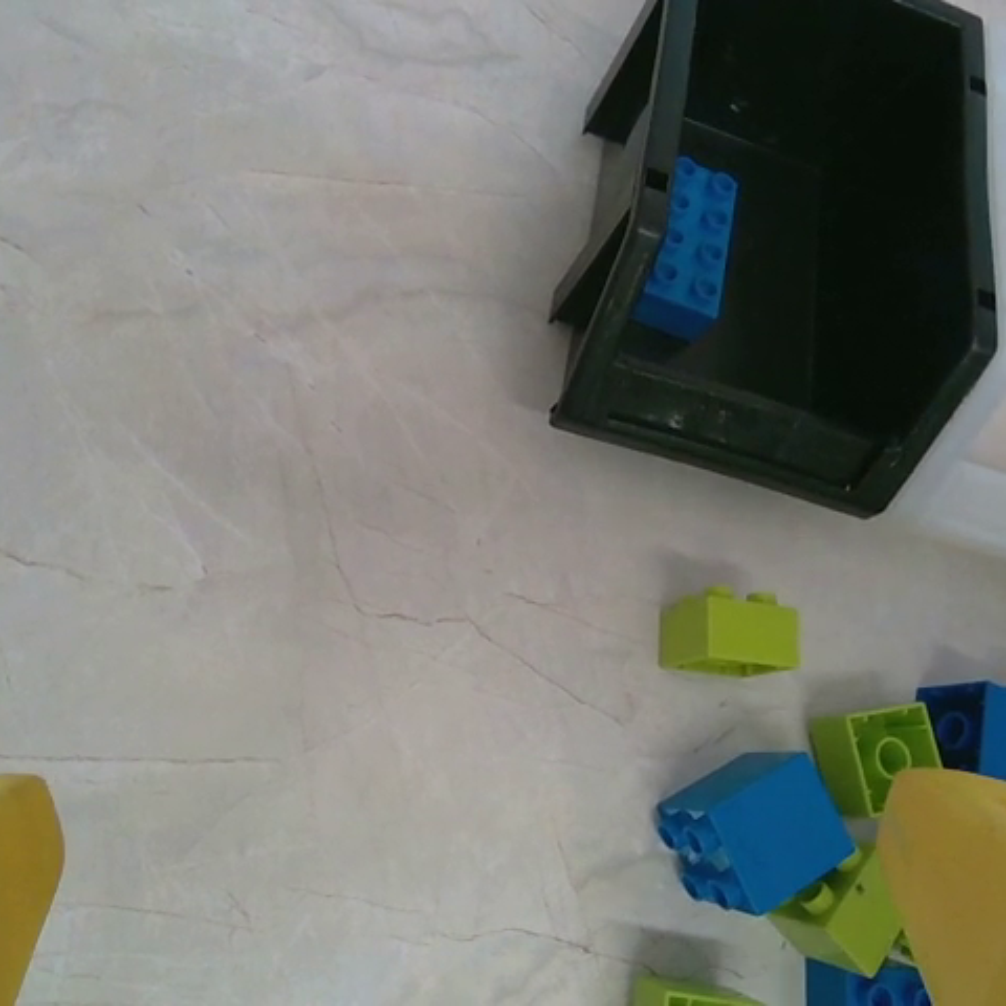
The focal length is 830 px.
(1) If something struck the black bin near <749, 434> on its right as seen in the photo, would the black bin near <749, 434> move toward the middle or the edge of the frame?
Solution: the middle
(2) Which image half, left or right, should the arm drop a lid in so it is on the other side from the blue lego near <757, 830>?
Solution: left
